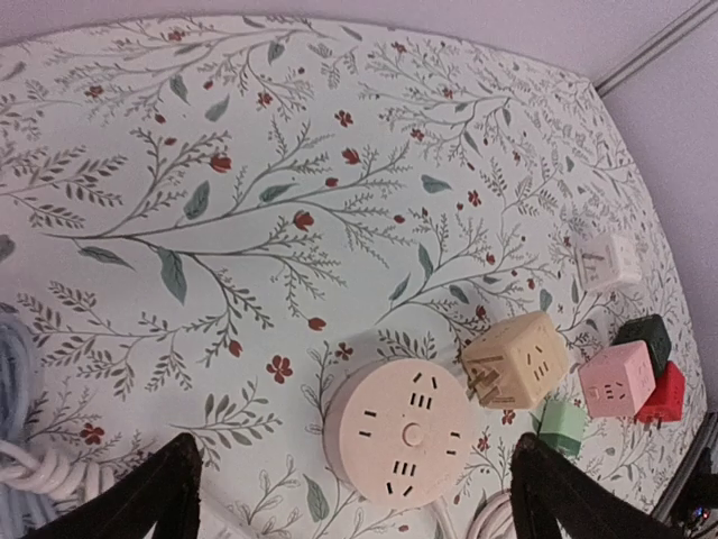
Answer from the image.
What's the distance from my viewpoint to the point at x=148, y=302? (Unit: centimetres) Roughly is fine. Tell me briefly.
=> The point at x=148, y=302 lies at roughly 21 centimetres from the camera.
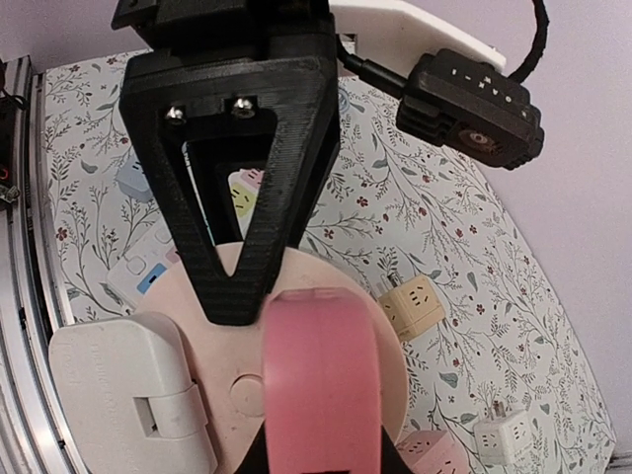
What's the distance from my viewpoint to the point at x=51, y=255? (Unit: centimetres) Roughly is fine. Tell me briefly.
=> The point at x=51, y=255 lies at roughly 28 centimetres from the camera.
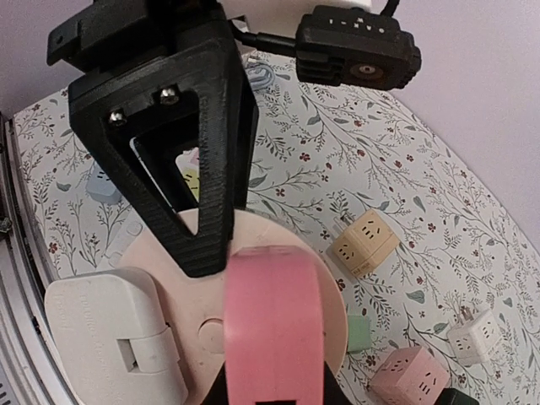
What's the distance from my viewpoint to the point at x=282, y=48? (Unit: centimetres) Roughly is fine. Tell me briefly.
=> The point at x=282, y=48 lies at roughly 11 centimetres from the camera.
